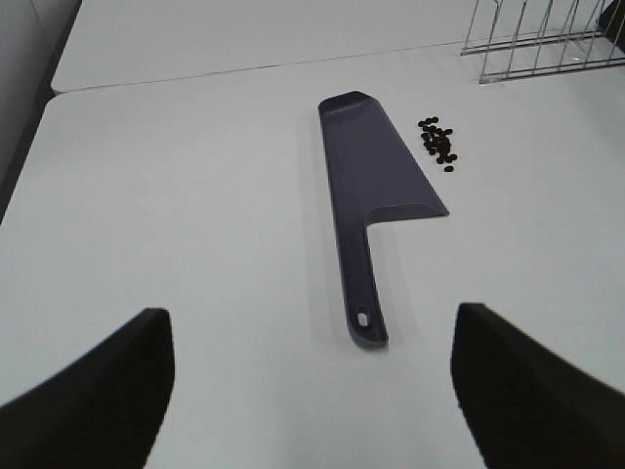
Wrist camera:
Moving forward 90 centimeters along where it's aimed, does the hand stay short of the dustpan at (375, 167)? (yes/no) No
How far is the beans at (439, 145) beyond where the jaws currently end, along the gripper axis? 40.4 centimeters
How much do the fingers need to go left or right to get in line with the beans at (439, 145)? Right by 14.4 centimeters
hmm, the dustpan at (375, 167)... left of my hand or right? Right
